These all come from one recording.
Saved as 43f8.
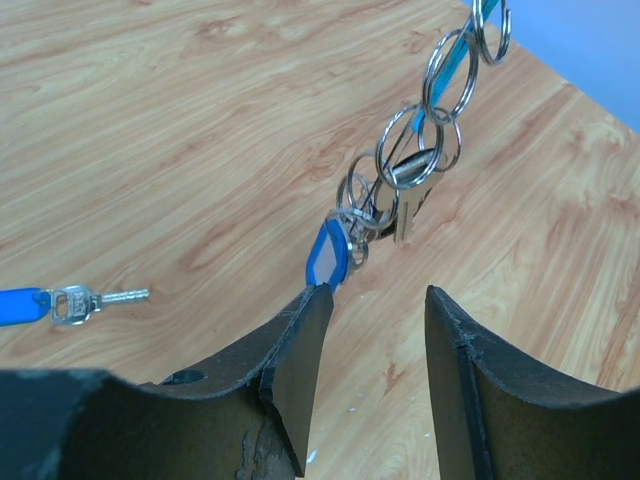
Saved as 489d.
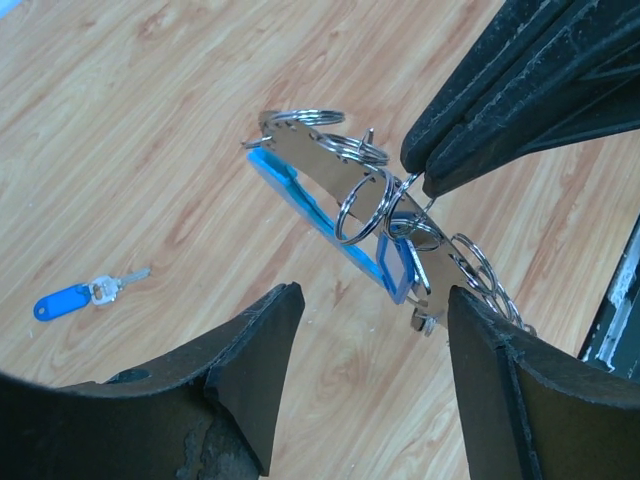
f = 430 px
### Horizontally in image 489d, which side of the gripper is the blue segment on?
left

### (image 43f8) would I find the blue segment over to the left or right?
left

